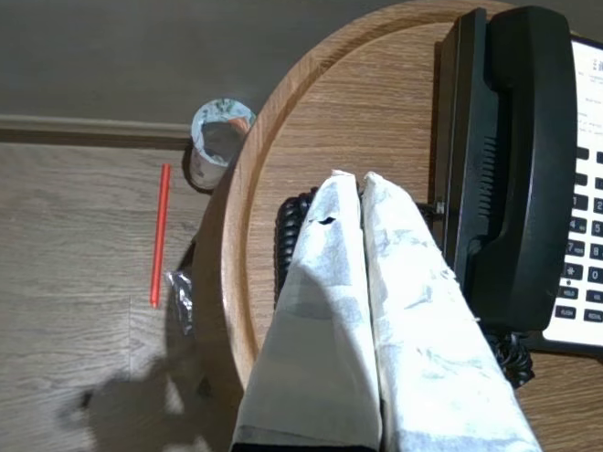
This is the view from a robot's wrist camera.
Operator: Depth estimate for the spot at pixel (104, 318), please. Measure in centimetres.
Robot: 91.6cm.
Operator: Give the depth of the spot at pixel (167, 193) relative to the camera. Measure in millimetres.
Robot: 1001mm.
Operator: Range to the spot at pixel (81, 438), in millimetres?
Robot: 859mm.
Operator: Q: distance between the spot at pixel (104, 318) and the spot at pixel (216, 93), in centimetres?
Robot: 38.9cm.
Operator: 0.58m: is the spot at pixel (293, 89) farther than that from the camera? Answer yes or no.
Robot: No.
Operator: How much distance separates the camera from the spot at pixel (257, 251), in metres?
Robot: 0.364m.
